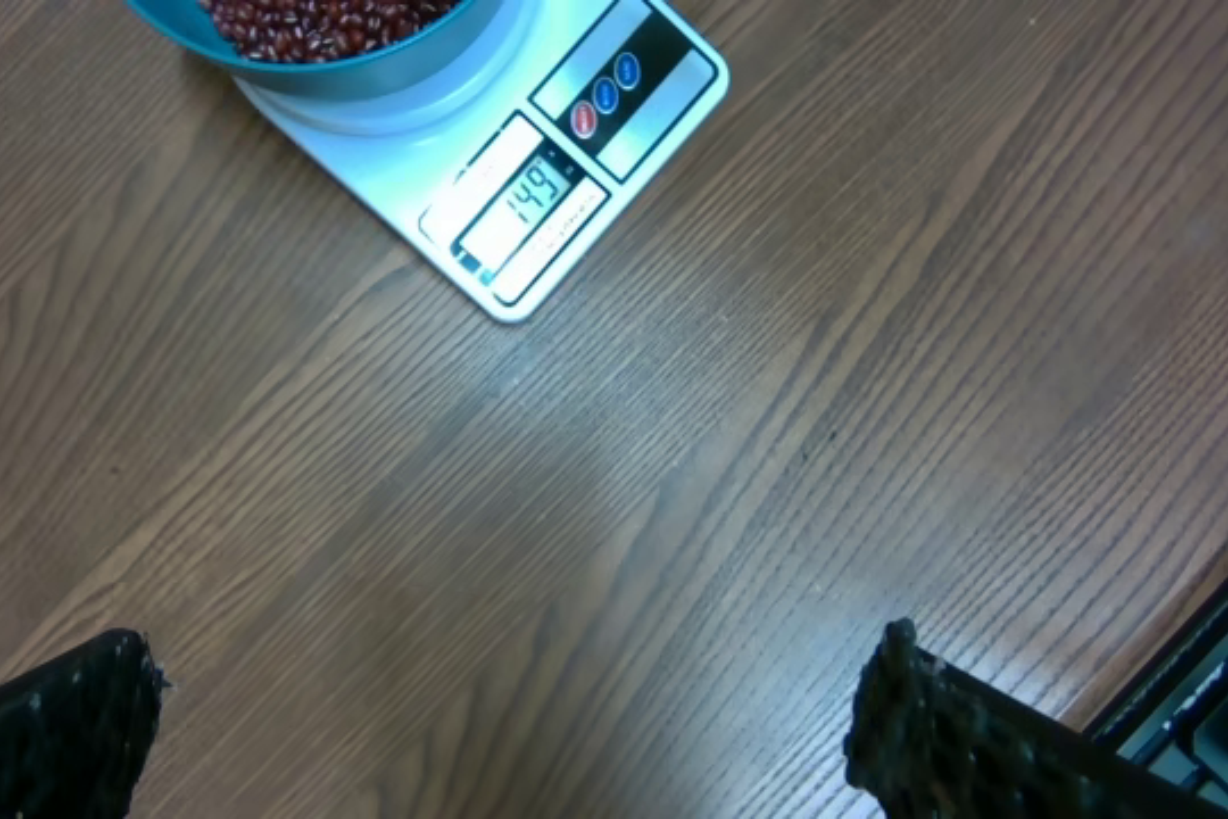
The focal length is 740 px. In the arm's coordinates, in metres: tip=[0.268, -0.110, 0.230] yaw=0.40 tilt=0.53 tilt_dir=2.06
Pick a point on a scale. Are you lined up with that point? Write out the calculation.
Scale: pixel (537, 194)
Where the gripper would land: (540, 522)
Error right in the picture ≈ -0.002 m
Error up in the picture ≈ 0.143 m
Picture right, in the arm's axes = (cos(yaw), sin(yaw)) = (cos(0.40), sin(0.40)) = (0.921, 0.389)
Picture up, in the arm's axes = (-sin(yaw), cos(yaw)) = (-0.389, 0.921)
Move = error right × picture right + error up × picture up = -0.002 × (0.921, 0.389) + 0.143 × (-0.389, 0.921) = (-0.057, 0.131) m
Target = tip + move = (0.268, -0.110) + (-0.057, 0.131) = (0.211, 0.021) m
Distance to move = √((-0.057)² + 0.131²) = 0.143 m
Lined up (within 0.02 m)? 0.143 ≥ 0.02, so no
